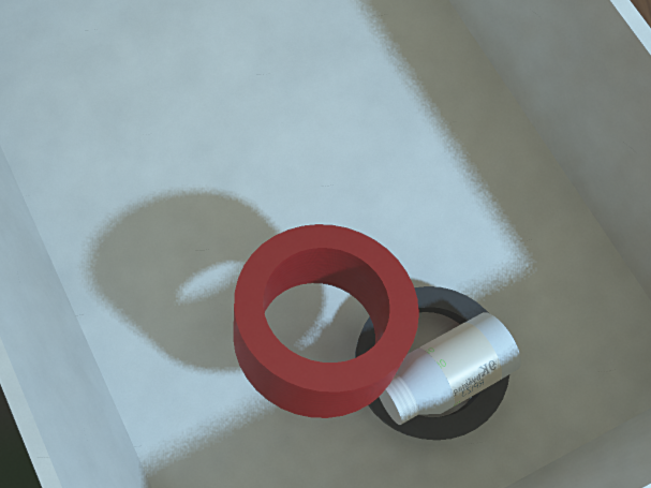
Estimate how far from the lens the surface at <604, 443> is. Answer in cm.
=> The surface at <604, 443> sits 49.4 centimetres from the camera.
Please compute the straight-line distance between the surface at <46, 114> and the bottle near <452, 369>. Answer in cm.
=> Between the surface at <46, 114> and the bottle near <452, 369>, the distance is 38.0 centimetres.
Could you estimate how far the surface at <367, 327> is from the camera (cm)?
=> The surface at <367, 327> has a depth from the camera of 51.9 centimetres.
Tell me the distance between the camera and the bottle near <452, 369>. Answer in cm.
=> As far as I can tell, the bottle near <452, 369> is 46.4 centimetres from the camera.
Depth of the surface at <475, 3> from the viewer (cm)?
=> In camera coordinates, the surface at <475, 3> has a depth of 56.8 centimetres.
Tell me the distance between the camera and the surface at <84, 250>. Answer in cm.
=> The surface at <84, 250> has a depth from the camera of 55.7 centimetres.
Please report the distance between the lens and the surface at <46, 114>. Answer in cm.
=> The distance from the camera to the surface at <46, 114> is 58.5 centimetres.
What's the camera's distance to the surface at <460, 162> (cm)?
=> From where the picture was taken, the surface at <460, 162> is about 57.4 centimetres away.
